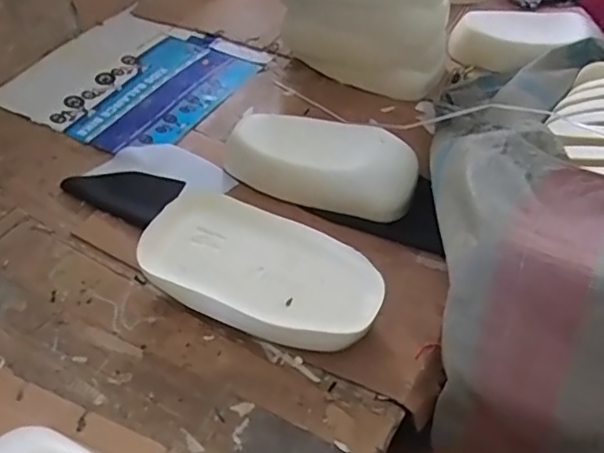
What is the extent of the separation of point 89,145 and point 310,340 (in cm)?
70.3

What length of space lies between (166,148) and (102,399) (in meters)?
0.561

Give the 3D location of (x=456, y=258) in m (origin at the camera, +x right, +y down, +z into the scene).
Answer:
(0.218, 0.045, 0.794)

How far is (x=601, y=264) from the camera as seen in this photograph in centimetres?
69.6

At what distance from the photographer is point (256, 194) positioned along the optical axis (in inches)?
43.53

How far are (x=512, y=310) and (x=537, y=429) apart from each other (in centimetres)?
16.2

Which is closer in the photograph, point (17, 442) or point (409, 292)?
point (17, 442)

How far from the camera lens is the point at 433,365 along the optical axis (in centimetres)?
84.9

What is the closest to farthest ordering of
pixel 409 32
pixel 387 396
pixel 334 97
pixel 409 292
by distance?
pixel 387 396 < pixel 409 292 < pixel 409 32 < pixel 334 97

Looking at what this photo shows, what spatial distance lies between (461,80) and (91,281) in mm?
904

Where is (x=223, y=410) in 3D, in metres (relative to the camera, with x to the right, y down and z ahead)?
(-0.110, 0.257, 0.795)

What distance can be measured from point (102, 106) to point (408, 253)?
2.583 ft

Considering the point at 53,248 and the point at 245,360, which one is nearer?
the point at 245,360

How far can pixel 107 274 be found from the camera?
973 millimetres

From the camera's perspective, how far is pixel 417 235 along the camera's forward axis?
1024 mm

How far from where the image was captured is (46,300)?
93.3 centimetres

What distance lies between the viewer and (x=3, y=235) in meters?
1.027

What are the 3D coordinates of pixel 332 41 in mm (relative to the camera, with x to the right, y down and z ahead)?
(69, -425, 1305)

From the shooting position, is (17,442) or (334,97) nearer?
(17,442)

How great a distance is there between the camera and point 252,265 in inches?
35.62

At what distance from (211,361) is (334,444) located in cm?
22.0

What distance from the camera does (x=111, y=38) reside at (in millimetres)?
1559

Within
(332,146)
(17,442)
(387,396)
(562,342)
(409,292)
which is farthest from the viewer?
(332,146)
